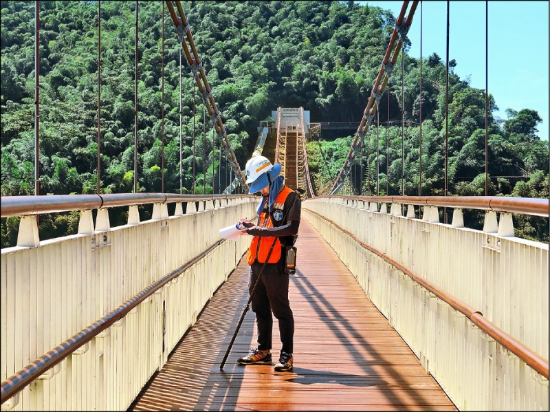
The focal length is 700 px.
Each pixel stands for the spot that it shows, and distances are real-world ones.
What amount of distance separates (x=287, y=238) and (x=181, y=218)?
1.50 m

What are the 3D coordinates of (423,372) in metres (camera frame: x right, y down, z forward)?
(1.00, 1.12, 4.70)

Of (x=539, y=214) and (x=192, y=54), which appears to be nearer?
(x=539, y=214)

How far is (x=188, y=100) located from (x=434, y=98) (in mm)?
22673

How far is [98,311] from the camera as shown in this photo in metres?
3.21

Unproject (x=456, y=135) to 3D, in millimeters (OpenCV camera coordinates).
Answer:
(5555, -2142, 21344)

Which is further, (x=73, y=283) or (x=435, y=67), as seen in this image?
(x=435, y=67)

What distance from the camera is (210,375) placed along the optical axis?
4.55m

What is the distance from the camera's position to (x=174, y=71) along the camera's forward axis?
5831cm

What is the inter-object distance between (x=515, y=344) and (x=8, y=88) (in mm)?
15170

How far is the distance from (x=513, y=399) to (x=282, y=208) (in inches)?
87.9

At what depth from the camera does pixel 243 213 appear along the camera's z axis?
14.7 metres

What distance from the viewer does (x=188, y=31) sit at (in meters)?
10.2

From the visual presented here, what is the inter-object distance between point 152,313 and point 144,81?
4455cm

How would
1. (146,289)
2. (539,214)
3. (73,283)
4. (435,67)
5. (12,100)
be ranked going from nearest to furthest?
(539,214) → (73,283) → (146,289) → (12,100) → (435,67)

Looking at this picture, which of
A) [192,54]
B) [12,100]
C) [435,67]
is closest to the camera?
[192,54]

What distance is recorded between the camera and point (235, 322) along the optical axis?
21.4 feet

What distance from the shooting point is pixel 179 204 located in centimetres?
614

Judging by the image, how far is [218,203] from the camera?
10.6 meters

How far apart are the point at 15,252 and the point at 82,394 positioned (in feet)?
2.85

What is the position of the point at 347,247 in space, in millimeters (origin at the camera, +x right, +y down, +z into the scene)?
(1186, 686, 11422)

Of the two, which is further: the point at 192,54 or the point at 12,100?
the point at 12,100

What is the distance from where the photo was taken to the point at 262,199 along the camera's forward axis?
191 inches
